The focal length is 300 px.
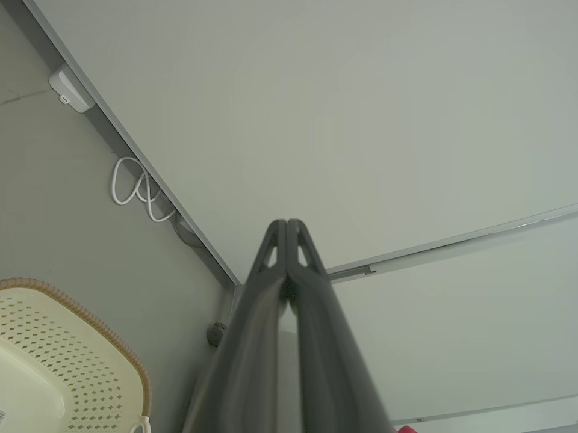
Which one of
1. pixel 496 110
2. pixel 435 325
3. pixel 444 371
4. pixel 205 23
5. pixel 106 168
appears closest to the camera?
pixel 205 23

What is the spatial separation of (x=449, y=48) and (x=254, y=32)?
38.2cm

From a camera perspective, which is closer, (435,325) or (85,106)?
(85,106)

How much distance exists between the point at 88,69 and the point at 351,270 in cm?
84.1

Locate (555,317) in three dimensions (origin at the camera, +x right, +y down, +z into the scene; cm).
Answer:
(90.7, 34.7, 96.3)

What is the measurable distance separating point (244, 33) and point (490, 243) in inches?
32.39

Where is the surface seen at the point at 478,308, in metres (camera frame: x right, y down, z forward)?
(0.625, 0.303, 0.957)

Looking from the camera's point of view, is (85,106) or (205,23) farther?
(85,106)

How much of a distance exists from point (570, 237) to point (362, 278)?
1.911 feet

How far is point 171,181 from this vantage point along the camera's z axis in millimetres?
759

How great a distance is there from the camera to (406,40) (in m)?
0.55

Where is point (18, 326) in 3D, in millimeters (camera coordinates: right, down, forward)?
(-359, 147, 387)

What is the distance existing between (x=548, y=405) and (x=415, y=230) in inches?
51.41

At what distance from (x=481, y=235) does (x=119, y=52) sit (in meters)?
0.98

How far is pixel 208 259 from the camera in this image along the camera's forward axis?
0.97 metres

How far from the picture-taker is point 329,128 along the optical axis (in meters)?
0.66

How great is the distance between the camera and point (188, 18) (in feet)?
1.81

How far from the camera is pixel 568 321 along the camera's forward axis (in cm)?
97.1

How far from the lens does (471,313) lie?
0.97m

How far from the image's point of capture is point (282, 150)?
0.69 metres

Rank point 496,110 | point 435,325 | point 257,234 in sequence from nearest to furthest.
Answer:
point 496,110, point 257,234, point 435,325

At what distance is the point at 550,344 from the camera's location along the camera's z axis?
41.35 inches
